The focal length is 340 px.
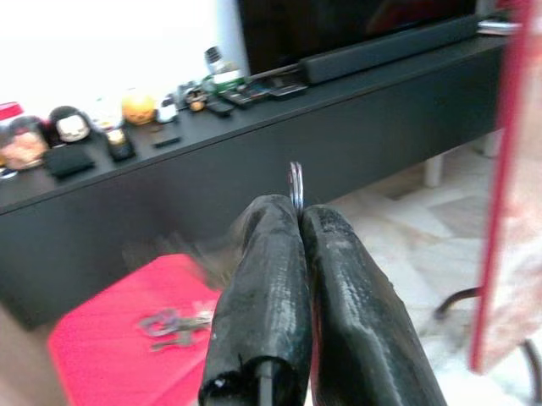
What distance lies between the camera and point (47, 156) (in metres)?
0.871

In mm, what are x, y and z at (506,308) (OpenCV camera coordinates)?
(389, 178, 552)

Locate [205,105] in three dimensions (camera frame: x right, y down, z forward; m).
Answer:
(-0.201, -0.301, 1.092)

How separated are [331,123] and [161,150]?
0.480 meters

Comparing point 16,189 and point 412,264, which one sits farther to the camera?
point 412,264

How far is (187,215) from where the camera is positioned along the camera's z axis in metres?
0.930

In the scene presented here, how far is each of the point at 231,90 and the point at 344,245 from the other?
3.839ft

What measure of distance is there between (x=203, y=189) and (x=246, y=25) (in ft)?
1.730

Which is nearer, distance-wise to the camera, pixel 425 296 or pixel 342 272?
pixel 342 272

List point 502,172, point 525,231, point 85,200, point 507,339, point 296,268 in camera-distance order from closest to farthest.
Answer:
1. point 296,268
2. point 502,172
3. point 525,231
4. point 507,339
5. point 85,200

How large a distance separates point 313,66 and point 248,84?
0.786 feet

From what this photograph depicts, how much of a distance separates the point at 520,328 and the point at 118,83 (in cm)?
122.0

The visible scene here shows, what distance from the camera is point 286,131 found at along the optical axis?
3.083 ft

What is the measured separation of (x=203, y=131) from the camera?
0.918m

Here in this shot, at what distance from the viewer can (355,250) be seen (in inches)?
2.72

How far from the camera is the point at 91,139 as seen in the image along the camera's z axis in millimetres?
1024

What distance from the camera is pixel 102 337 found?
0.542 metres

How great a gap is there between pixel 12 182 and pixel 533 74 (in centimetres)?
104.7

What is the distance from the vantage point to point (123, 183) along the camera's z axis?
0.832 m

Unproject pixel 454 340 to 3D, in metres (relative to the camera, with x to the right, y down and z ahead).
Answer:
(0.493, 0.374, 0.895)

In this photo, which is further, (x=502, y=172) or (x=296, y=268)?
(x=502, y=172)

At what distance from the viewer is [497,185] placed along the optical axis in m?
0.417

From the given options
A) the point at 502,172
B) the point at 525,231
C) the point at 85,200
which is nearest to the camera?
the point at 502,172
